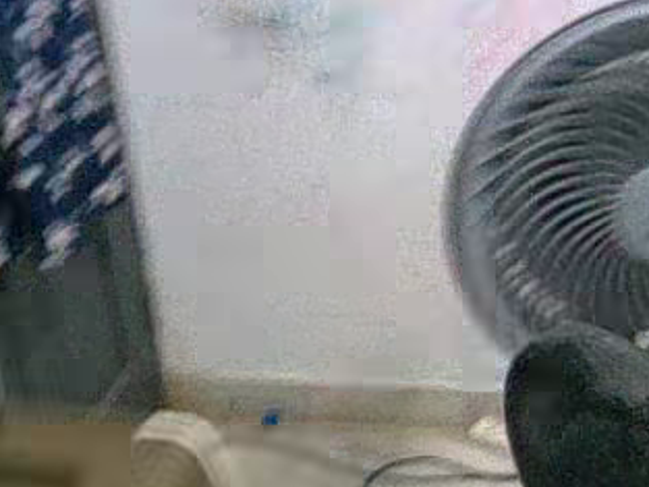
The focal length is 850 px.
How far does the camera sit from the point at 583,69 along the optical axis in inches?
22.97

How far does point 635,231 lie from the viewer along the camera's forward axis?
582 mm

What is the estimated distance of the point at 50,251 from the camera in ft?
3.048

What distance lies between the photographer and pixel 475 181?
0.593 m

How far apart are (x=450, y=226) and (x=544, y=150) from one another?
77 millimetres

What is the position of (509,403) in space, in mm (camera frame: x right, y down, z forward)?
(22, 20, 107)

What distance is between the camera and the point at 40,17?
0.995 meters

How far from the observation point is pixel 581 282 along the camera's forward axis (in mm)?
608

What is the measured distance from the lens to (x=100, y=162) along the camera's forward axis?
1.144 metres

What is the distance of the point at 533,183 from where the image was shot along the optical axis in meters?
0.598

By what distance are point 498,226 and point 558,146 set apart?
2.54 inches

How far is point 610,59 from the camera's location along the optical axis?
0.583 metres

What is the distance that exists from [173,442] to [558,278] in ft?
1.179

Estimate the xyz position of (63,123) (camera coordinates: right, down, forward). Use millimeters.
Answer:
(-335, -154, 1068)

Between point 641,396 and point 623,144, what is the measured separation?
1.772ft

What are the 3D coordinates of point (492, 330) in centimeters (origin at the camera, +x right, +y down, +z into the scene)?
(11.5, 6.2, 60.8)
